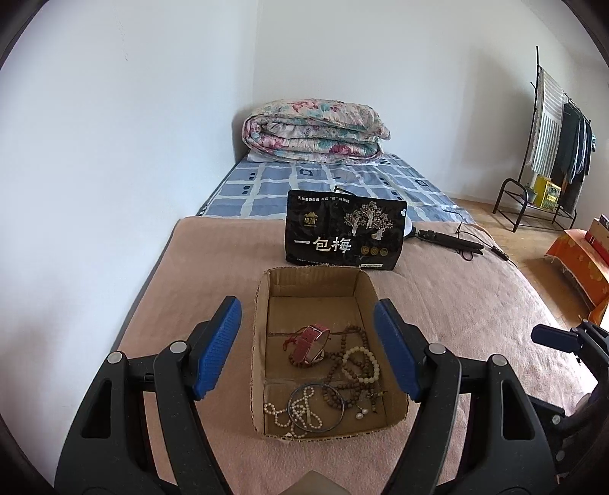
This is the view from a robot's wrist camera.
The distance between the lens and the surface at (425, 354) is 7.0 centimetres.
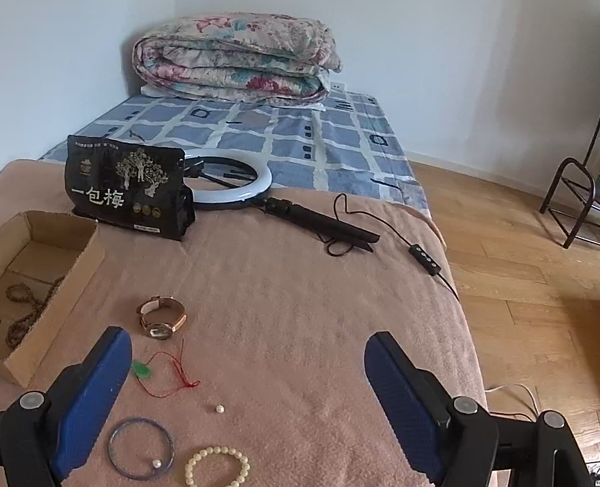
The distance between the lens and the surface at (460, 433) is 7.0 centimetres.
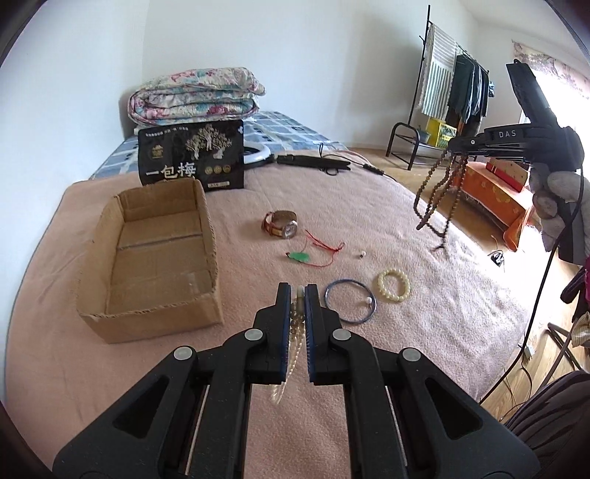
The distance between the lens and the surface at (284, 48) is 128.9 centimetres.
